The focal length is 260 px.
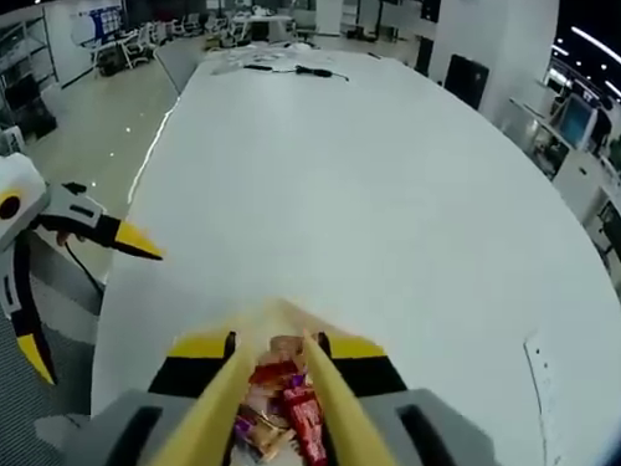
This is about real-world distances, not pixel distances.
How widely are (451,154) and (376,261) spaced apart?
1.380ft

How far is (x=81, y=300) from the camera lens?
0.24m

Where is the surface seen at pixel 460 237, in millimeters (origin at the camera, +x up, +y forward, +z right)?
(-11, 388, 252)

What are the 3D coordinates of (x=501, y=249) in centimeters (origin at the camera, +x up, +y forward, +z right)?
(-3.4, 38.4, 35.0)

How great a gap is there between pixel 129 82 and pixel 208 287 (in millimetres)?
4754

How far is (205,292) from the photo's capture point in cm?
28.5

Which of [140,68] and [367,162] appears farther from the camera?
[140,68]

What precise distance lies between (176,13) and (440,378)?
22.630 feet

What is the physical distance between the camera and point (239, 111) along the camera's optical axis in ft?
1.96

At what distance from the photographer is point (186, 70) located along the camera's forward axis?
0.81 m

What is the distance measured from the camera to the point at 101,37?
10.427ft

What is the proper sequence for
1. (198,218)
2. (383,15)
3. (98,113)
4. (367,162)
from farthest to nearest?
(383,15), (98,113), (367,162), (198,218)

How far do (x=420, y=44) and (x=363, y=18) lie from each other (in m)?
3.05

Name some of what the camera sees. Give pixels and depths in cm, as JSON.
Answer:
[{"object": "red bar", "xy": [307, 426], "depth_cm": 18.2}]

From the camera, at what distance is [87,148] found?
5.899 feet

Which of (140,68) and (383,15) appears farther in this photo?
(383,15)

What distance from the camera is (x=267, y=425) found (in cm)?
17.3

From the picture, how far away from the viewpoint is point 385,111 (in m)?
0.69
